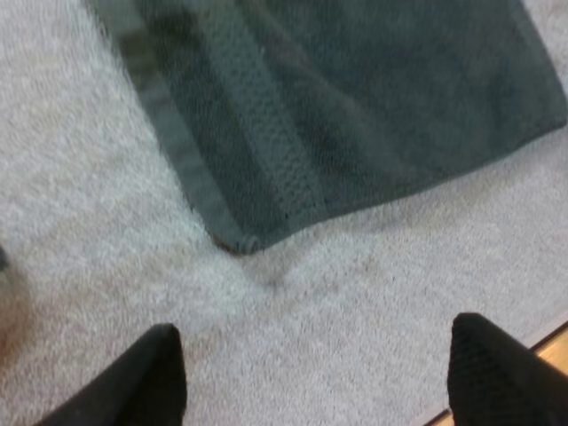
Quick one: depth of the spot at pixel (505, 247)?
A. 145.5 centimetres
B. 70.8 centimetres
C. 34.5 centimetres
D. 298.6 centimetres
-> C
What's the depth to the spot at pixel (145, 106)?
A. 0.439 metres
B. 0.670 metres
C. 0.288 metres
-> C
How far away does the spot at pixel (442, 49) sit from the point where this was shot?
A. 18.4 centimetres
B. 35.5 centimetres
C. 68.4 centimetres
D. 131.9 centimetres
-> B
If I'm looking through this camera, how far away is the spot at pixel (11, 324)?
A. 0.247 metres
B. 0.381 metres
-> A
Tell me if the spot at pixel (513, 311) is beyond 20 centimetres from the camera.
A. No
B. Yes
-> B
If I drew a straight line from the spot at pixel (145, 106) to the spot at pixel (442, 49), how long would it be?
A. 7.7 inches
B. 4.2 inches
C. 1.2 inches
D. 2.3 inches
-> A
